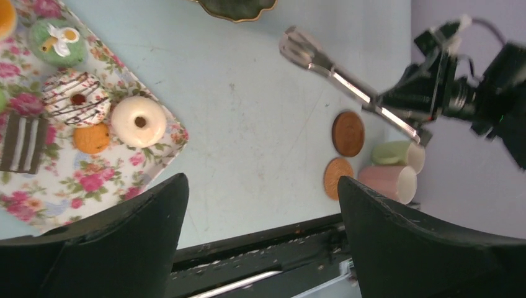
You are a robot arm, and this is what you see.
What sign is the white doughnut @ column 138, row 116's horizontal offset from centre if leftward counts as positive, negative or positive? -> Positive.
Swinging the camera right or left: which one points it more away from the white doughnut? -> Right.
